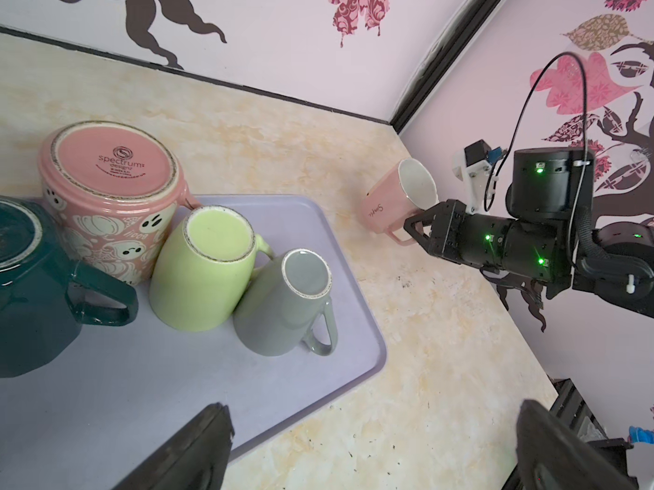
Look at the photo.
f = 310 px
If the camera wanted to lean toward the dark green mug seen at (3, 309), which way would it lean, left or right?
left
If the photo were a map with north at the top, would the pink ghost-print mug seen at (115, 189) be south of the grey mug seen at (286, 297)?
no
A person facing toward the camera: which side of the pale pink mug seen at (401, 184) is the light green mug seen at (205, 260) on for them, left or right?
right
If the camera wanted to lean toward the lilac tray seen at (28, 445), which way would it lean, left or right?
left
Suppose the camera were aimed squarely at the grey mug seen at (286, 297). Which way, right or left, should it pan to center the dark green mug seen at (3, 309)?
left
